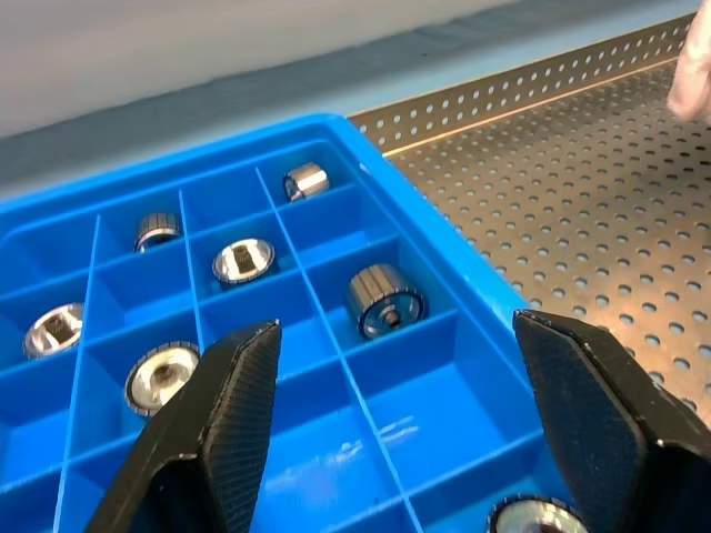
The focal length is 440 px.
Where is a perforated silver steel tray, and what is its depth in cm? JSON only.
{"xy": [559, 161], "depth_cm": 34.2}
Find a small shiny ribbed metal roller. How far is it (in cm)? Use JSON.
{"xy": [383, 302], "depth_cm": 20.5}
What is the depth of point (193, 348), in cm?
20.3
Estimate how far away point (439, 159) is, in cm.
36.7
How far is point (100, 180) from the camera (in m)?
0.285
